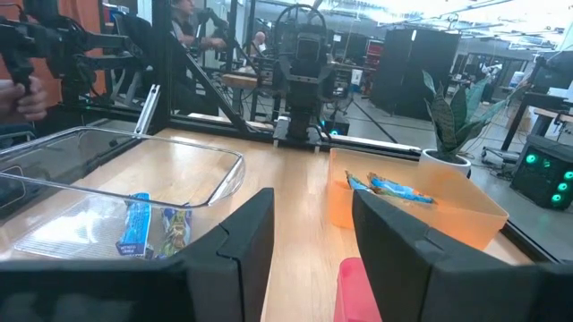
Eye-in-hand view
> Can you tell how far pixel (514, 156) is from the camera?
2.879 meters
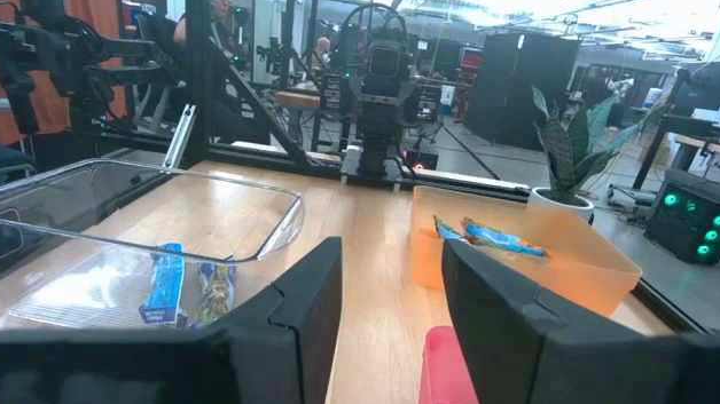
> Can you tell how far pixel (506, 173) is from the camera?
3.245 meters
